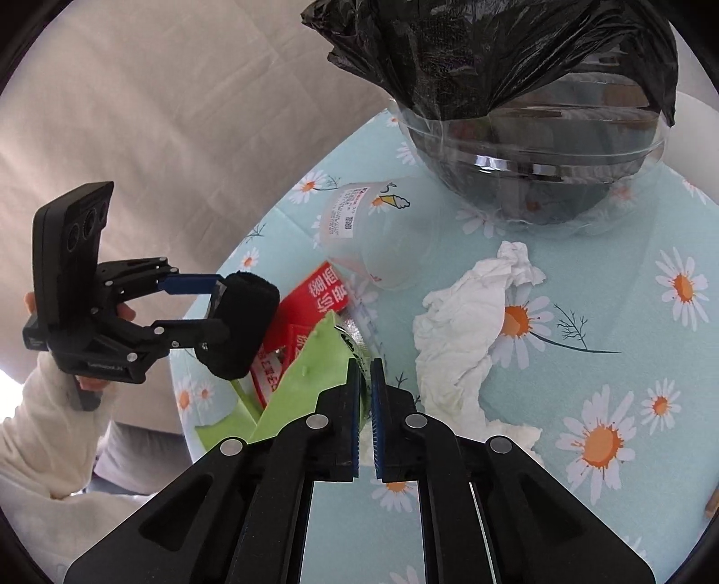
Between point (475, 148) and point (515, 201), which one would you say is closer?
point (475, 148)

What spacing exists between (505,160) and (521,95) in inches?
1.79

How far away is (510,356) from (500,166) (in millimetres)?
114

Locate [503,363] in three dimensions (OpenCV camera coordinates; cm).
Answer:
(9.1, 4.1, 15.4)

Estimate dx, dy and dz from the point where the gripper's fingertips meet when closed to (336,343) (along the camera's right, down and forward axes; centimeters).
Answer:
(-1.4, -1.0, 3.3)

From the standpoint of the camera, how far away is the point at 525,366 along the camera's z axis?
146mm

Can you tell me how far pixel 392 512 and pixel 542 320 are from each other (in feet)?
0.52

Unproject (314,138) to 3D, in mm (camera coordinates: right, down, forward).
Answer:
(-99, -361, 541)

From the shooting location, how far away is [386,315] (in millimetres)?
210

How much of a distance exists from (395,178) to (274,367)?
0.22 metres

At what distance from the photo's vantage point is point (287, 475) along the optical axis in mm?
56

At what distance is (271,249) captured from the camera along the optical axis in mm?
326

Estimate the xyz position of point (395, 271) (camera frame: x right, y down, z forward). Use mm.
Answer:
(30, -23, 224)

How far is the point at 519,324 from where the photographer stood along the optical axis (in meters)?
0.16

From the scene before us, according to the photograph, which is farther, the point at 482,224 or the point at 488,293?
the point at 482,224

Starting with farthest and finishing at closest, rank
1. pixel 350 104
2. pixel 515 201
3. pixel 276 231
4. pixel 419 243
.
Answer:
1. pixel 350 104
2. pixel 276 231
3. pixel 419 243
4. pixel 515 201

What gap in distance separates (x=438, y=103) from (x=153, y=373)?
0.81m

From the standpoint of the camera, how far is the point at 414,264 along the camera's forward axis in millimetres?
218

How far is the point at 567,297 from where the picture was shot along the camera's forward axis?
0.482 feet

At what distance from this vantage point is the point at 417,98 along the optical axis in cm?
11.2

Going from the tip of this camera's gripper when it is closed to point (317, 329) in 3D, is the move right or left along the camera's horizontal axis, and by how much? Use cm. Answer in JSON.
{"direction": "left", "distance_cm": 2.7}

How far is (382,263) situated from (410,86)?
0.485ft

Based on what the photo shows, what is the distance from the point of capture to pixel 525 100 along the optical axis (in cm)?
7.5

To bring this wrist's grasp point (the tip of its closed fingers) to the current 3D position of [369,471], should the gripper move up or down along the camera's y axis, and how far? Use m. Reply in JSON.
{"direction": "down", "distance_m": 0.081}

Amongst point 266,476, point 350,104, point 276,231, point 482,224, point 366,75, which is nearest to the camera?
point 266,476

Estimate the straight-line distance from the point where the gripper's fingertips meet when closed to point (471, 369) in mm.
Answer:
67

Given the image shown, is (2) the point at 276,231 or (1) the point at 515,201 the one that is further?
(2) the point at 276,231
